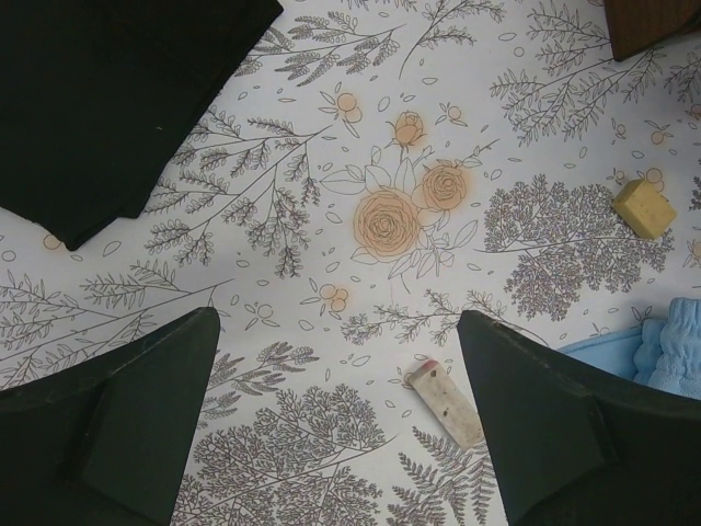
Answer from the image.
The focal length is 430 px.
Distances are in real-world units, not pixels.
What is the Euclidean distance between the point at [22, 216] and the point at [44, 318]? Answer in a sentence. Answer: My estimate is 54 millimetres.
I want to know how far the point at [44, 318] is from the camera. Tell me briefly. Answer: Approximately 225 millimetres.
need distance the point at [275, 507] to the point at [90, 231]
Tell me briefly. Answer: 185 millimetres
